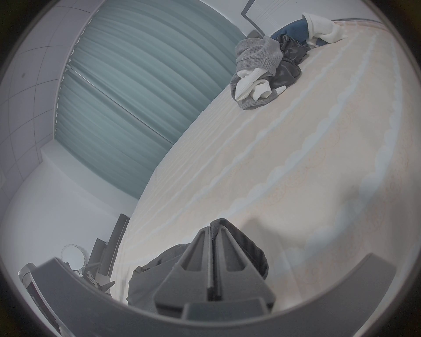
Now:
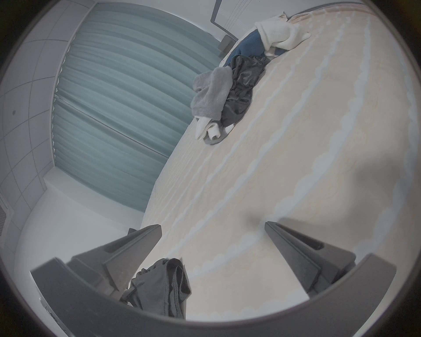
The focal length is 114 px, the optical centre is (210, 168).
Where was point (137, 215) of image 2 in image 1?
[131, 202]
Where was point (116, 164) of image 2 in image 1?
[118, 145]
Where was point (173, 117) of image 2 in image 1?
[185, 102]
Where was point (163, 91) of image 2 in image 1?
[180, 74]
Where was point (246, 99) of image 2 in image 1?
[297, 67]
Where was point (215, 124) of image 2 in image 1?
[265, 81]
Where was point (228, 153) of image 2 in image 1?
[288, 107]
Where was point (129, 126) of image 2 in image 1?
[137, 105]
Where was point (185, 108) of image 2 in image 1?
[198, 95]
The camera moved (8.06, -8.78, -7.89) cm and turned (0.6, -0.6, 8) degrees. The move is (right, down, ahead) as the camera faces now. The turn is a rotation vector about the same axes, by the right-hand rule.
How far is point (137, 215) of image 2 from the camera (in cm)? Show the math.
In image 1: (131, 202)
Lens distortion: too large to triangulate
Depth ~ 217.5 cm
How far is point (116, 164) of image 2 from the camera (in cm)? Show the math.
In image 1: (118, 145)
Lens distortion: too large to triangulate
Depth ~ 159.1 cm
